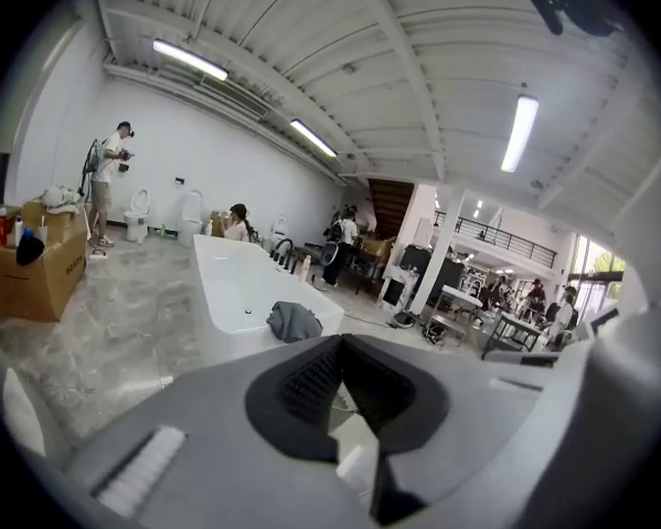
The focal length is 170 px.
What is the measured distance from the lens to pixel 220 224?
248.7cm

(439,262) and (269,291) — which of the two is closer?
(269,291)

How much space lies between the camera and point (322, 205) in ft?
15.901

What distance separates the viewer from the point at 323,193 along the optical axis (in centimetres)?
470.9

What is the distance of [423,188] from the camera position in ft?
10.811

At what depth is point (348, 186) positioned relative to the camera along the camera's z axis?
472.3cm

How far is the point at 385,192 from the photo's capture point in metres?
4.009

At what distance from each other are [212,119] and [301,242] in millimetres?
3666

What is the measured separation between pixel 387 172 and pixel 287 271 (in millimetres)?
3227

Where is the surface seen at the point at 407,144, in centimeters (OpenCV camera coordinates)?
(128.5, -200.7, 223.5)

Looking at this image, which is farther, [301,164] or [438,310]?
[301,164]

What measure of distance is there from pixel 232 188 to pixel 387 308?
380.1 centimetres

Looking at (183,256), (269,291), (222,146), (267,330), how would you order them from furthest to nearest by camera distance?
(222,146)
(183,256)
(269,291)
(267,330)

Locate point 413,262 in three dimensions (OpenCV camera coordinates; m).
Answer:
(1.646, -0.034, 3.105)

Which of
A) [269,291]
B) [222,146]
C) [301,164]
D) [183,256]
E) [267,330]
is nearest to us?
[267,330]

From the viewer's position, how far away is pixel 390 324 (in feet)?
7.520

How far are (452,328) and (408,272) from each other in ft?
3.918

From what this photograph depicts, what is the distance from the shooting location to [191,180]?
92.59 inches

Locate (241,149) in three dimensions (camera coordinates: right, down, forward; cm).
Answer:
(-184.3, -231.3, 273.8)

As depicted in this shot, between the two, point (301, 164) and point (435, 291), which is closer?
point (435, 291)

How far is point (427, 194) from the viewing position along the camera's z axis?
3.682 metres

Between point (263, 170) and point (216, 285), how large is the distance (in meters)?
2.891

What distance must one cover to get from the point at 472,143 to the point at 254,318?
132.21 inches
